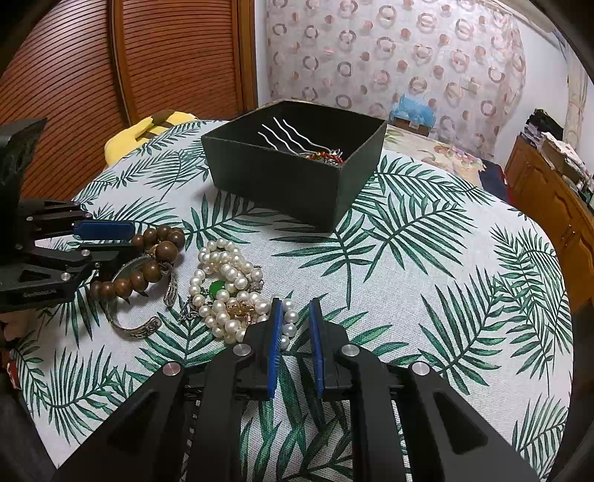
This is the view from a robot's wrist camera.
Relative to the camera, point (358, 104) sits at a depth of 65.4 inches.
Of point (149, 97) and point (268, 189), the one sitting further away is point (149, 97).
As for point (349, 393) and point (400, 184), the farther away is point (400, 184).
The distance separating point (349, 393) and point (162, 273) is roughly 5.2 inches.
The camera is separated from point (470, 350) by 4.1 inches.
